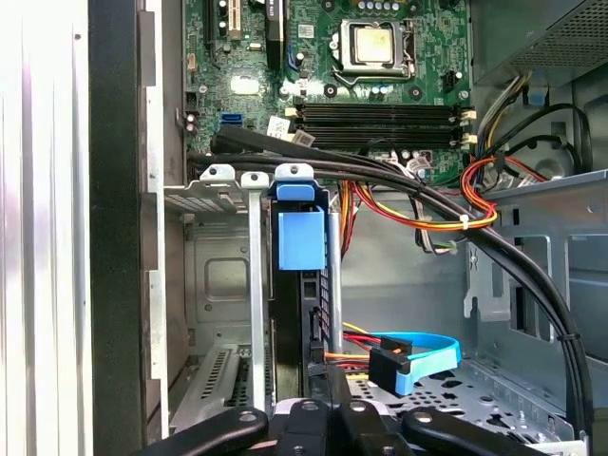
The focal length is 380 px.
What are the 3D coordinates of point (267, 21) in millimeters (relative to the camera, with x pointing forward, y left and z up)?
(244, 24, 139)

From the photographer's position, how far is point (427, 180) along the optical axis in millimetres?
322

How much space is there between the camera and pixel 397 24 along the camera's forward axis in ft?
1.041

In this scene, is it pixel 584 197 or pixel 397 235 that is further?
pixel 397 235

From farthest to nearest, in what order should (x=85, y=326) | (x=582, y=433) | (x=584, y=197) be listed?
(x=85, y=326) > (x=584, y=197) > (x=582, y=433)

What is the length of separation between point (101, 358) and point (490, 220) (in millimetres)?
227

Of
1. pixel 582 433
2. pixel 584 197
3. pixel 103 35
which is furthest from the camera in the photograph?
pixel 584 197

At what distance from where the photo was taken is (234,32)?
11.71 inches

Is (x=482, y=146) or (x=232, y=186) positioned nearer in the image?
(x=232, y=186)

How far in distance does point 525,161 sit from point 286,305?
0.288 meters

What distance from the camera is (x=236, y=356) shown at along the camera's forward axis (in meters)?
0.282

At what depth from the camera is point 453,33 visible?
328 millimetres

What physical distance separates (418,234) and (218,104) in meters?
0.187

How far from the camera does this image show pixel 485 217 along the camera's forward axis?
0.797 feet

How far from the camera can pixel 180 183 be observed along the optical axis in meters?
0.288

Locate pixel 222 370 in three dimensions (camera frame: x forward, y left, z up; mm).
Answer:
(251, 55, -93)

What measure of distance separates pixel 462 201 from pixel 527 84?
130 millimetres

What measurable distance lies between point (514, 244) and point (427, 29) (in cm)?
19.8

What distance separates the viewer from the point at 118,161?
0.479 feet

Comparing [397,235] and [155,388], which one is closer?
[155,388]

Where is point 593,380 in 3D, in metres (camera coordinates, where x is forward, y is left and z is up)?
(0.209, -0.163, -0.083)

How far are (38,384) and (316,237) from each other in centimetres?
28.5

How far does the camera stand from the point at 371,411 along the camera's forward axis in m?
0.111
